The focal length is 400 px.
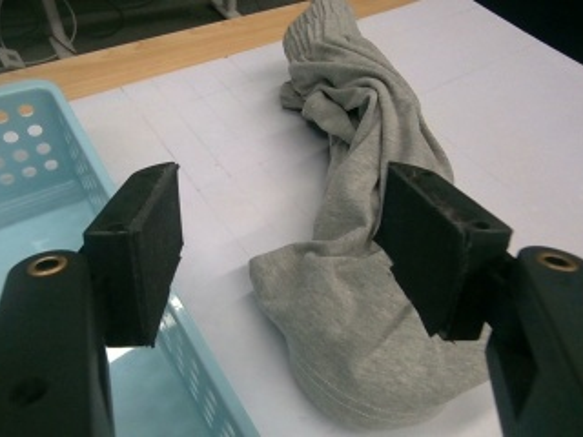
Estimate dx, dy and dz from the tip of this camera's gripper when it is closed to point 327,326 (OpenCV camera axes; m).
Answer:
(0.022, 0.063, 0.108)

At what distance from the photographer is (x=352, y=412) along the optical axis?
0.21 meters

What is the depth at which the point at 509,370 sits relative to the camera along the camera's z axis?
72 mm

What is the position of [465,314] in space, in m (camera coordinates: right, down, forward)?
(0.036, 0.020, 0.085)

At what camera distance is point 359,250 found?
0.795ft

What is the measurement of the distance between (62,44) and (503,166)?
160.5cm

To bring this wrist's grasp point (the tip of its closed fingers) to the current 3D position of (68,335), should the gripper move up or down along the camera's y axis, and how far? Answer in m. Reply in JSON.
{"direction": "down", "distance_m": 0.022}

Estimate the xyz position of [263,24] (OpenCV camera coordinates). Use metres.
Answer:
(-0.038, -0.255, 0.517)

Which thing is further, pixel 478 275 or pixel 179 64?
pixel 179 64

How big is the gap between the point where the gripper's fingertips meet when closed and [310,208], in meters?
0.21

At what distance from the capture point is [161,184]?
95 millimetres

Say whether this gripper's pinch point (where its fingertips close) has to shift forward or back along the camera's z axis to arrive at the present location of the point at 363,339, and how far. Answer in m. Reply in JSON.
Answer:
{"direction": "forward", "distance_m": 0.102}

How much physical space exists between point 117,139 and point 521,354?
0.34 m

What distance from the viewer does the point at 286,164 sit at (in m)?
0.35

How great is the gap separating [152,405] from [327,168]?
9.01 inches

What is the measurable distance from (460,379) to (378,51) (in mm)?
241

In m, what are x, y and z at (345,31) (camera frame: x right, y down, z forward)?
(0.043, -0.152, 0.326)

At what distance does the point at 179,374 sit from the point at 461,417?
0.17 metres

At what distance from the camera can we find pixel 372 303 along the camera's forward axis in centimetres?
21.8

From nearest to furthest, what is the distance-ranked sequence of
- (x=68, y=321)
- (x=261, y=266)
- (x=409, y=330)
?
(x=68, y=321), (x=409, y=330), (x=261, y=266)

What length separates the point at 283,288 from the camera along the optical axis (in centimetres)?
24.3

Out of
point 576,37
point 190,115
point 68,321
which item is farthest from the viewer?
point 576,37

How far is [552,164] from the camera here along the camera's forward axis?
15.87 inches

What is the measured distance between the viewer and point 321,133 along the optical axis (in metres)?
0.38

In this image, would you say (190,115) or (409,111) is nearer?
(409,111)

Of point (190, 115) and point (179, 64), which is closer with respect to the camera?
point (190, 115)

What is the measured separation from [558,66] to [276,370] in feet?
1.75
